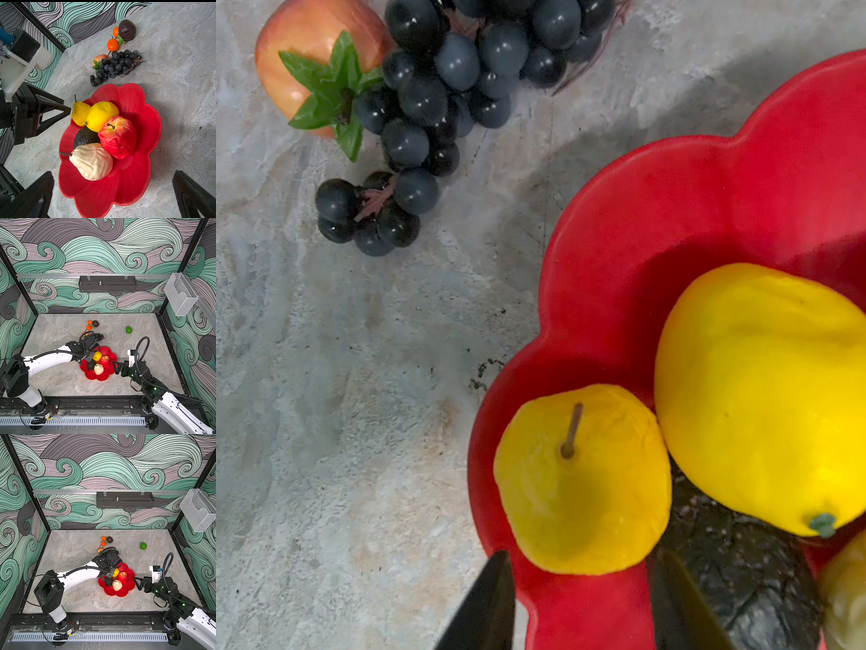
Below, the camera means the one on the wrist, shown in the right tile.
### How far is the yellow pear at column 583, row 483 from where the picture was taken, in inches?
Looks like 4.8 inches.

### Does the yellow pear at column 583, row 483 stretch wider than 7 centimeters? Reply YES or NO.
NO

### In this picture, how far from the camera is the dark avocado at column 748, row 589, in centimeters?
Somewhere near 13.5 centimeters.

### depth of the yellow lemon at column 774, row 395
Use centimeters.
The camera is 11.4 centimeters from the yellow lemon at column 774, row 395.

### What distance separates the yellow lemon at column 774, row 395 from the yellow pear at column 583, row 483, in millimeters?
About 55 millimeters, straight-line.

